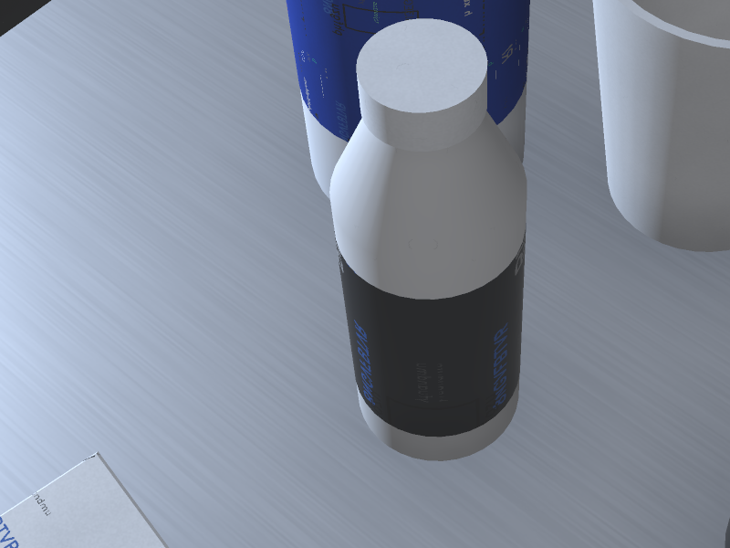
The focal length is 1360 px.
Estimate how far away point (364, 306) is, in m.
0.357
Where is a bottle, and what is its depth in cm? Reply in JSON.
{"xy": [431, 245], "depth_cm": 32.7}
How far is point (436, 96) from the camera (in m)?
0.304
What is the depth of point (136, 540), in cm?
32.7
